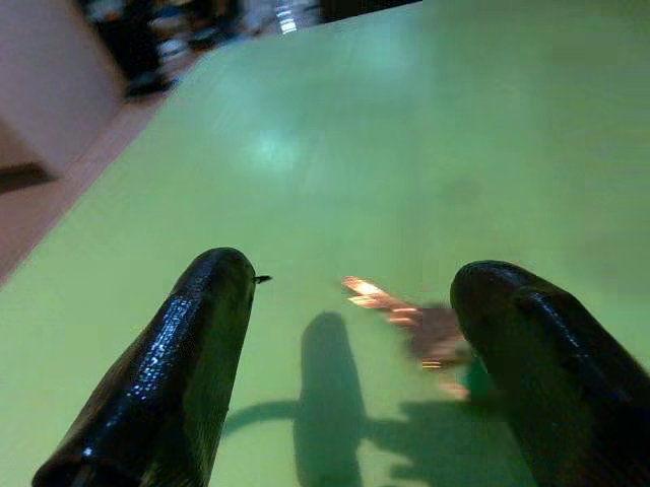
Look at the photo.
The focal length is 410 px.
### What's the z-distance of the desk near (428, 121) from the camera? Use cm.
22.9 centimeters

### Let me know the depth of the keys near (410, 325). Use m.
0.143 meters

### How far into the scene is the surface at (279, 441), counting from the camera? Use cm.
12.8 centimeters

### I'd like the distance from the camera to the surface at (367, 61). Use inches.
12.0 inches

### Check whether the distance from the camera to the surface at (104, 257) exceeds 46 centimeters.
Nope

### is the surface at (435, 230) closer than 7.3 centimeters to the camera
Nope

